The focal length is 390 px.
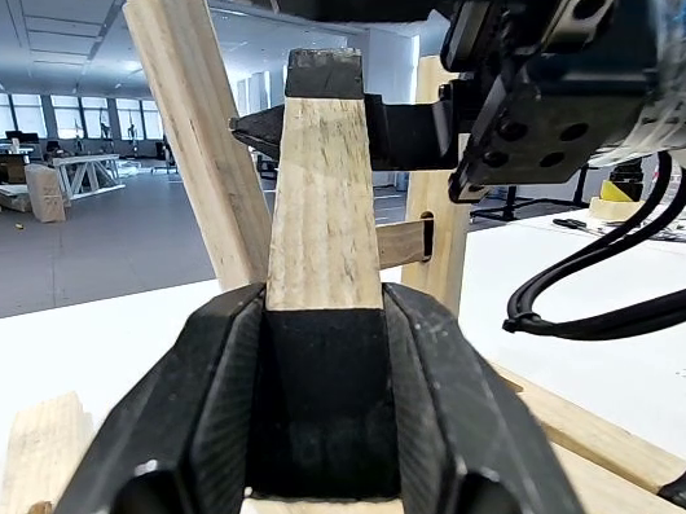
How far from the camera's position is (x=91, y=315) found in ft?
1.355

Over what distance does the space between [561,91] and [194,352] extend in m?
0.117

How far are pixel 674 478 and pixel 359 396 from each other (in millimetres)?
232

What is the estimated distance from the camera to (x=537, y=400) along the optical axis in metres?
0.267

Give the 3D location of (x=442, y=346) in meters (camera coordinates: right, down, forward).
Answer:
(0.017, 0.015, 0.066)

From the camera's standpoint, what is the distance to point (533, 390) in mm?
278

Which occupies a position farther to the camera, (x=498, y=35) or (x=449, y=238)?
(x=449, y=238)

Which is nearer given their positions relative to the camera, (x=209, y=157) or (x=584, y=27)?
(x=584, y=27)

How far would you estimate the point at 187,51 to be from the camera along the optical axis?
0.146 meters

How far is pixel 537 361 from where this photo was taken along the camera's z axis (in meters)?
0.349

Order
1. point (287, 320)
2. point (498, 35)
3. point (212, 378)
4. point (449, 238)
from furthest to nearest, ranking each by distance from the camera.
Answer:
point (449, 238) → point (498, 35) → point (287, 320) → point (212, 378)

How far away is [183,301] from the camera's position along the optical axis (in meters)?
0.454

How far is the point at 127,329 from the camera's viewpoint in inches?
15.22

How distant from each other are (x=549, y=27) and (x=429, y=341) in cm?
9.4

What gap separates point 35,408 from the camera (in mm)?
240

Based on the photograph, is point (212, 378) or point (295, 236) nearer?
point (212, 378)

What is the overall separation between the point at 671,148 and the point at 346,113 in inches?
4.66

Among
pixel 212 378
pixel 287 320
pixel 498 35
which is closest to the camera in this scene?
pixel 212 378

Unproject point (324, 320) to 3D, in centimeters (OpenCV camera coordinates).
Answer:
(-0.4, 1.5, 9.1)

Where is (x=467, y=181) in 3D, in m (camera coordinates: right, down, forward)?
(0.046, -0.028, 0.148)

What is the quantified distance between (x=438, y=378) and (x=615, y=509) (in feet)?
0.618

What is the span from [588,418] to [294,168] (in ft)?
0.828

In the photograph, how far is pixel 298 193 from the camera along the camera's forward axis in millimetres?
113
